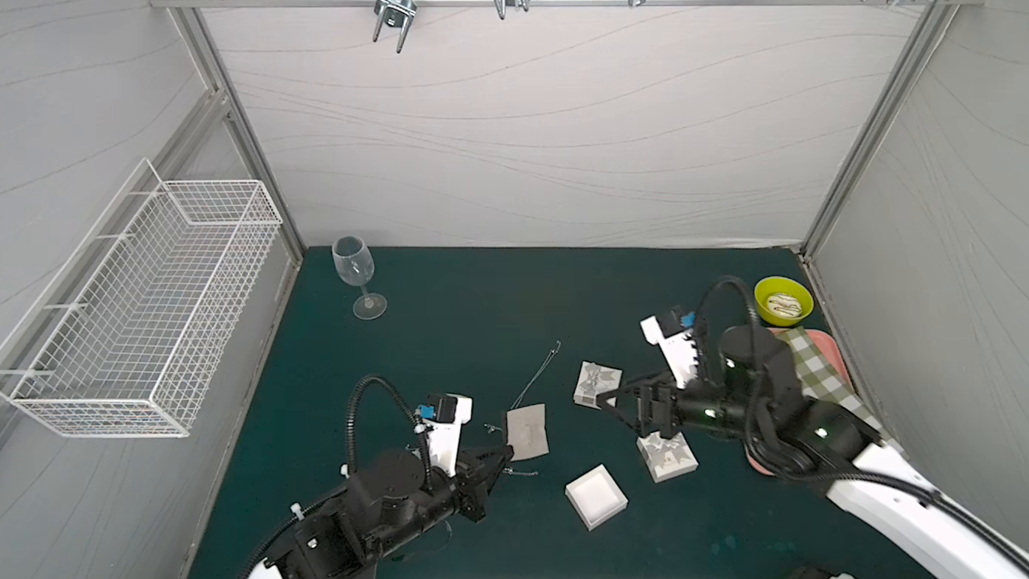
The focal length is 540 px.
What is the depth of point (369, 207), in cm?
117.0
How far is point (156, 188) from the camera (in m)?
0.763
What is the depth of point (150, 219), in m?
0.748
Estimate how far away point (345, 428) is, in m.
0.523
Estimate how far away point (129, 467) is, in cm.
74.3
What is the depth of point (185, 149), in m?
0.825
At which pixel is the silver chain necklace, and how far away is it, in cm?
(526, 389), 101.2 cm
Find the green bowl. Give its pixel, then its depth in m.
(780, 302), 1.107 m
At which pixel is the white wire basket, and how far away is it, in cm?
(133, 331), 70.1 cm
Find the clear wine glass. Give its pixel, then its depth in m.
(352, 257), 0.988 m
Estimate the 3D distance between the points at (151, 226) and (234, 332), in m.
0.209
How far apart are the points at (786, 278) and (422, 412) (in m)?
0.859
